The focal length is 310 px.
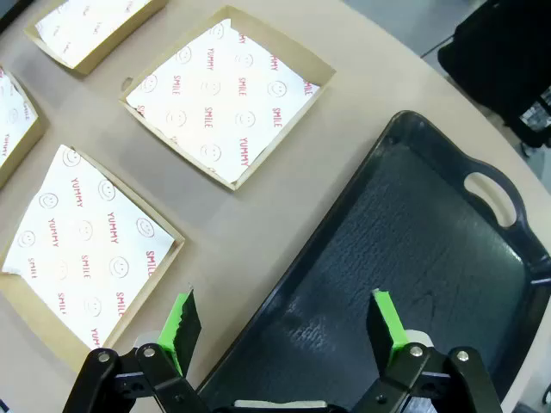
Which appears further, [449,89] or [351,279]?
[449,89]

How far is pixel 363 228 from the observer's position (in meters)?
0.263

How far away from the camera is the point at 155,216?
0.774 ft

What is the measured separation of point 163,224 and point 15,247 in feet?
0.469

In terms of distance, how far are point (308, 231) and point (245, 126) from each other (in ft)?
0.355

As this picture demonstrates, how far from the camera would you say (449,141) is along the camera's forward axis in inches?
10.54

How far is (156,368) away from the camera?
0.268 feet

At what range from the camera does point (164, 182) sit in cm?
25.2

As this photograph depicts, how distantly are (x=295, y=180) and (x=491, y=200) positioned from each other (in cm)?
22.0

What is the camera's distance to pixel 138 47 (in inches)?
10.63

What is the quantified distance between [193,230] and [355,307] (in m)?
0.149

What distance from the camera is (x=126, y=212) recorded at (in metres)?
0.232

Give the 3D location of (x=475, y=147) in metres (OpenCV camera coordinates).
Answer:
(0.230, -0.077, 0.305)

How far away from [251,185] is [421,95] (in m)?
0.215

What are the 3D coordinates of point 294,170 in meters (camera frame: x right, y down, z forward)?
(0.015, -0.037, 0.269)

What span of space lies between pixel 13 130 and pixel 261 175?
0.894 feet

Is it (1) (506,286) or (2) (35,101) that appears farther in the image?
(1) (506,286)

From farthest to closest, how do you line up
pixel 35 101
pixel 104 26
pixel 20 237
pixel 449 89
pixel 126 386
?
pixel 449 89, pixel 104 26, pixel 35 101, pixel 20 237, pixel 126 386

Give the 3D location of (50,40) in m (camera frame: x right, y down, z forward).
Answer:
(-0.268, -0.205, 0.259)

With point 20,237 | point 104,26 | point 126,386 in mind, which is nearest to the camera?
point 126,386

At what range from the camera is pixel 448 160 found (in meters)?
0.276

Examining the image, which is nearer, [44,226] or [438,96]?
[44,226]

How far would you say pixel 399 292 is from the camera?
0.843ft
